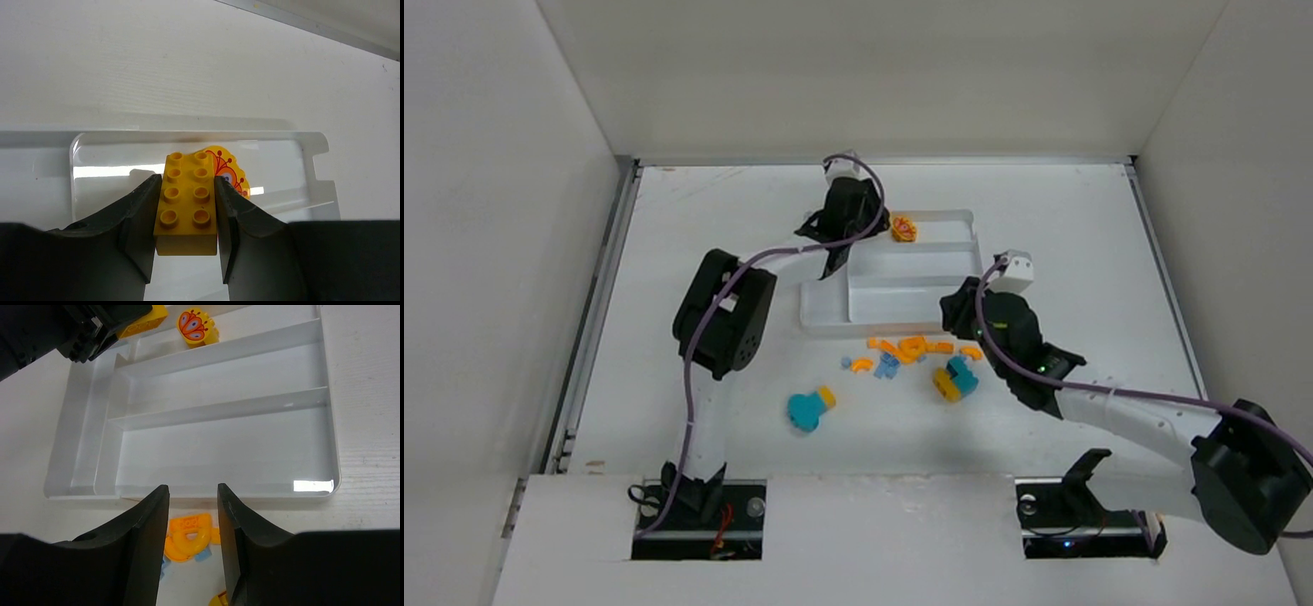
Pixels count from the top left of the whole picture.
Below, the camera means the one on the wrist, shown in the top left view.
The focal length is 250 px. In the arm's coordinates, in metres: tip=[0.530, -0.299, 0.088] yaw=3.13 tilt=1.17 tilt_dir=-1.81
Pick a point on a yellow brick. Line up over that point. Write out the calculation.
Yellow brick: at (185, 219)
Spot straight below the gripper: (192, 181)
Offset right in the image ≈ -0.014 m
Offset up in the image ≈ -0.022 m
Image right, in the arm's axes = (cos(yaw), sin(yaw)) = (cos(3.13), sin(3.13)) = (-1.000, 0.012)
Image up, in the arm's axes = (-sin(yaw), cos(yaw)) = (-0.012, -1.000)
Move = offset right × image right + offset up × image up = -0.014 × (-1.000, 0.012) + (-0.022) × (-0.012, -1.000) = (0.014, 0.022) m
Target = tip + move = (0.530, -0.299) + (0.014, 0.022) = (0.544, -0.277) m
Length of the move = √(0.014² + 0.022²) = 0.026 m
Lined up before the move (within 0.02 m)? 0.026 ≥ 0.02, so no
